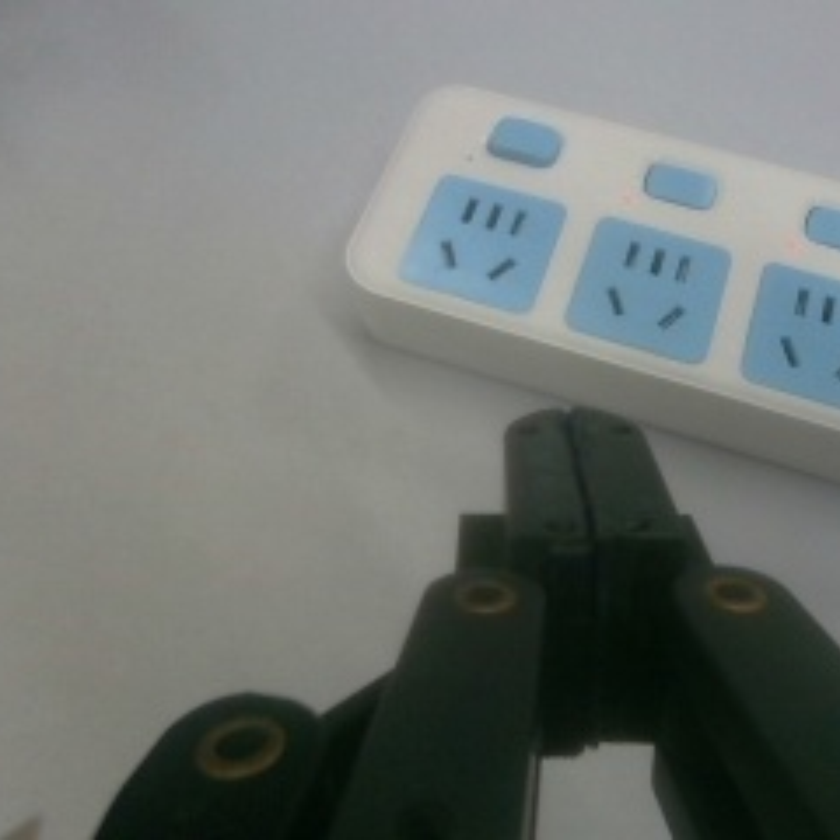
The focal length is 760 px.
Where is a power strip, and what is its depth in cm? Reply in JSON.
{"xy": [698, 330], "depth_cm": 17.9}
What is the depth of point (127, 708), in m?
0.174
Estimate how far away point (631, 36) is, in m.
0.255
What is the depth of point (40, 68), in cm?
24.7
